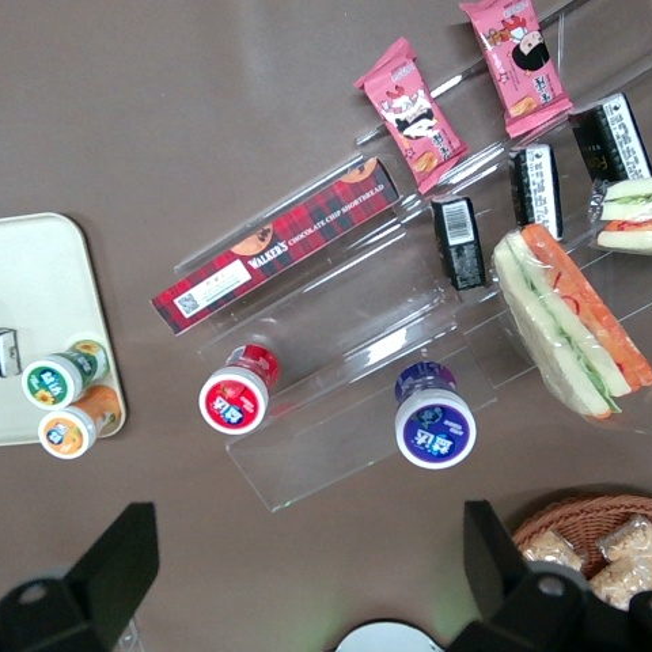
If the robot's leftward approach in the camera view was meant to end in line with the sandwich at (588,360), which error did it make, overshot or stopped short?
overshot
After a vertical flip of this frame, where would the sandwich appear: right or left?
right
